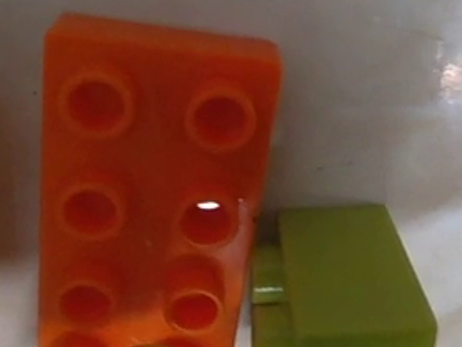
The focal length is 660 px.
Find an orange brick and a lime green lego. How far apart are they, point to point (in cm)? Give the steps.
Orange brick: at (157, 112), depth ~ 8.9 cm
Lime green lego: at (342, 316), depth ~ 8.8 cm
Gap across the image ~ 3.7 cm
Depth gap = 8.9 - 8.8 = 0.1 cm
Distance = sqrt(gap across the image**2 + depth gap**2) = sqrt(3.7**2 + 0.1**2) = 3.7 cm
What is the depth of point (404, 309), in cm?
8.9
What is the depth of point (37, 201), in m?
0.104
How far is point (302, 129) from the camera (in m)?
0.106
